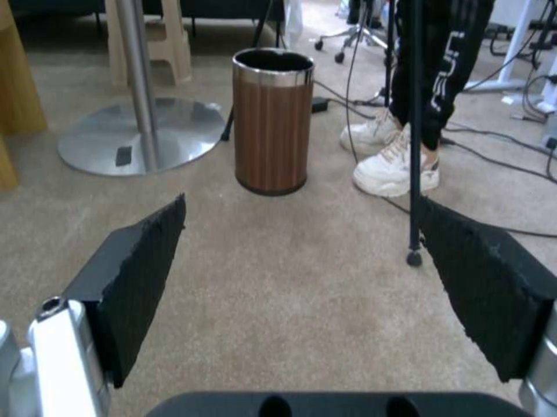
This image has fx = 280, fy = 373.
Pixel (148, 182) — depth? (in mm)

828 mm from the camera.

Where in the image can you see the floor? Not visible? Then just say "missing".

(301, 300)

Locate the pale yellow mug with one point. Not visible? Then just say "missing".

missing

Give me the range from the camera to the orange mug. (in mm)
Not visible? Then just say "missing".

missing

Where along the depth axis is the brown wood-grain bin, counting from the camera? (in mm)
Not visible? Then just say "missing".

Estimated at 720 mm.

